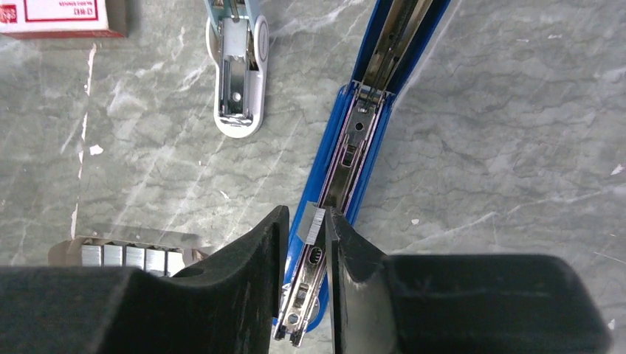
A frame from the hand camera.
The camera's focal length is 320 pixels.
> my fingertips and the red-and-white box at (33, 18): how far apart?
About 0.187 m
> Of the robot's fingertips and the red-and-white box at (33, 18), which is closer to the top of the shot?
The red-and-white box at (33, 18)
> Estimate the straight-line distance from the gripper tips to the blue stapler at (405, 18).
About 0.091 m
